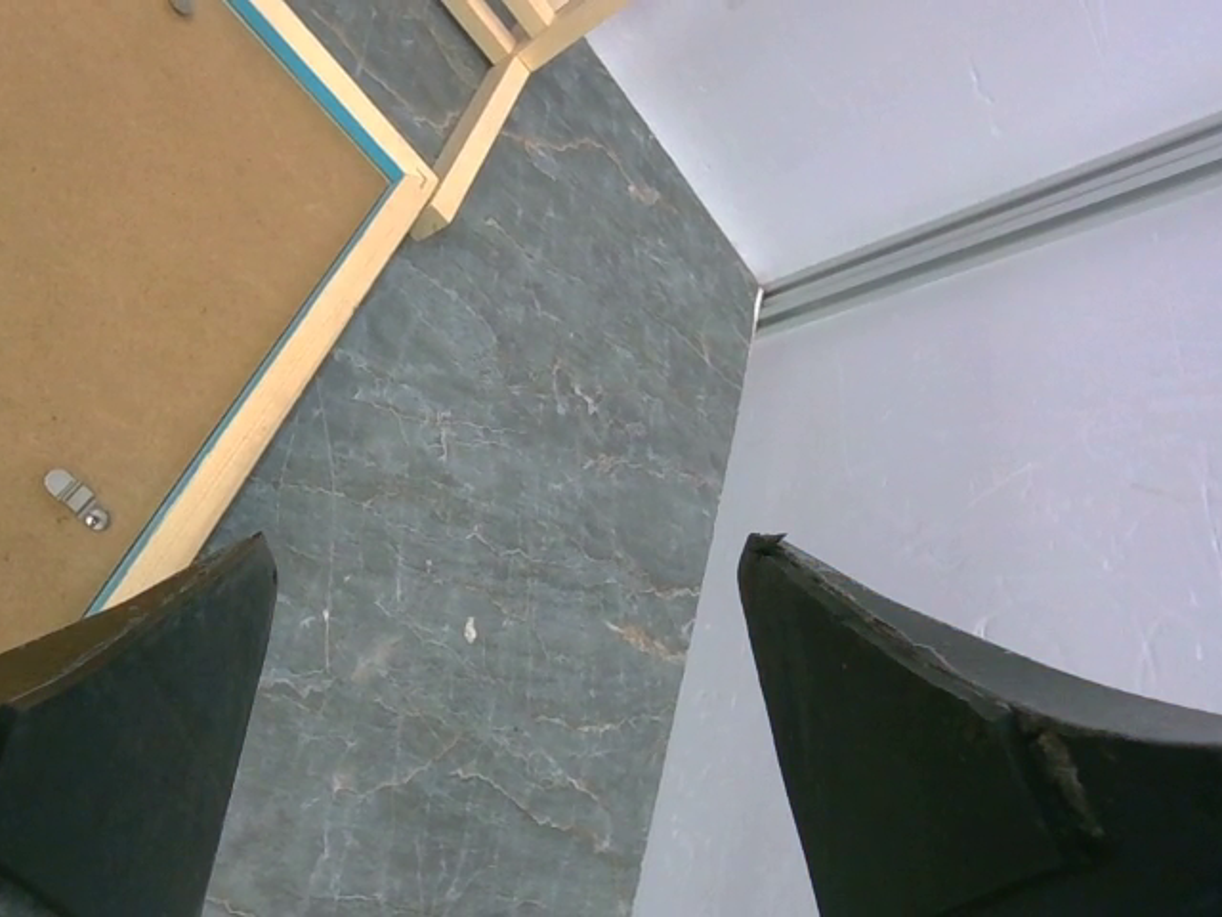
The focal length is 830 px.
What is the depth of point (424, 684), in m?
0.329
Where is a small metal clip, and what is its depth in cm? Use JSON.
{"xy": [65, 488], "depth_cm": 24.6}
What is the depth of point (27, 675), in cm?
8.4
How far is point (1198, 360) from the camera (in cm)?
40.4
